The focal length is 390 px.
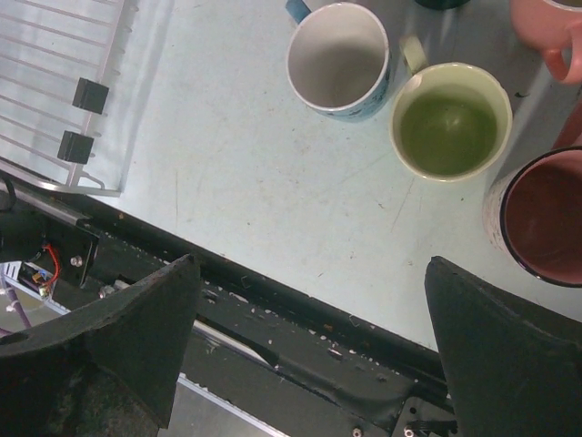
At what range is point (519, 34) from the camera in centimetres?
31.6

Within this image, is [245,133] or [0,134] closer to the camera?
[245,133]

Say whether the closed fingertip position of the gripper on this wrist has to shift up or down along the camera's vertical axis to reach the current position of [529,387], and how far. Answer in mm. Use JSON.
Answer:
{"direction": "down", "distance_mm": 17}

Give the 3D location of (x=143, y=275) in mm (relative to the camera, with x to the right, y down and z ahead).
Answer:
(-180, 69, 490)

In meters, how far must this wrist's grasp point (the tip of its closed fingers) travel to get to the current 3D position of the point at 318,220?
0.263

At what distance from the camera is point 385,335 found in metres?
0.395

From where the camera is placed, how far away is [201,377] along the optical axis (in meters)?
0.459

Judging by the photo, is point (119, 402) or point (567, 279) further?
point (567, 279)

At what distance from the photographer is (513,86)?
1.120ft

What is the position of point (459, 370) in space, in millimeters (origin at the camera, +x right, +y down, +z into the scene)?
(50, 45, 112)

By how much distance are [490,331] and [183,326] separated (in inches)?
3.65

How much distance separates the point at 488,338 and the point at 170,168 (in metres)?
0.436

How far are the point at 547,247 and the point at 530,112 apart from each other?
0.398 ft

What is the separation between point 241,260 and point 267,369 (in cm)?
12.2

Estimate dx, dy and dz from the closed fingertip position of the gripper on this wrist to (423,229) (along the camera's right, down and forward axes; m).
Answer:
(0.120, -0.006, 0.223)

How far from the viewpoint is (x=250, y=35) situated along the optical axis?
434 mm

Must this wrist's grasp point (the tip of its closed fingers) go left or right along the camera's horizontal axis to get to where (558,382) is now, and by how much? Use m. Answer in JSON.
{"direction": "right", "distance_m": 0.039}

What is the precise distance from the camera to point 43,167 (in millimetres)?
548

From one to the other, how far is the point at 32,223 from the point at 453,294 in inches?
21.85

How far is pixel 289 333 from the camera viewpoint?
0.422 m

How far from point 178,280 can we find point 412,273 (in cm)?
29.6

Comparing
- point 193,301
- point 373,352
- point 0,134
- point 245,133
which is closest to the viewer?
point 193,301

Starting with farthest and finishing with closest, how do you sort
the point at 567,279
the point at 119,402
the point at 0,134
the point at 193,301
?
1. the point at 0,134
2. the point at 567,279
3. the point at 193,301
4. the point at 119,402

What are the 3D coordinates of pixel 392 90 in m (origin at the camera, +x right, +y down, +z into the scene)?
(0.100, -0.125, 0.379)

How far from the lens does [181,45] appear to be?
46.5 centimetres

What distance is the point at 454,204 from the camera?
1.187ft

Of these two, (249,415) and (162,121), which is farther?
(162,121)
